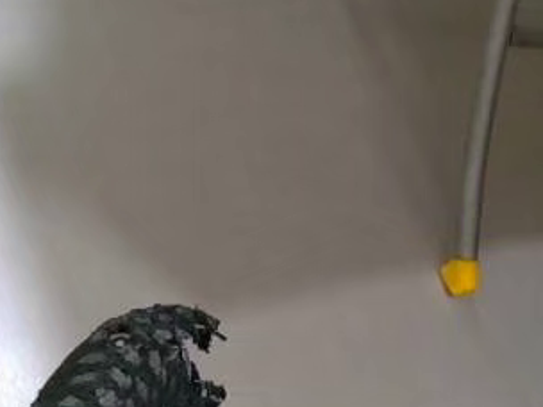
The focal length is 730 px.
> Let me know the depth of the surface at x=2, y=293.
Roughly 19 inches.
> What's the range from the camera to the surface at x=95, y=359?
Roughly 3 inches.
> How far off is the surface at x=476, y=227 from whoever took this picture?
Roughly 25 inches.
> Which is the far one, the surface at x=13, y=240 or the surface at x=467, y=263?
The surface at x=467, y=263.
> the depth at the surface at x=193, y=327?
Roughly 4 inches.
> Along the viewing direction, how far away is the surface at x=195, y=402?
Roughly 4 inches.
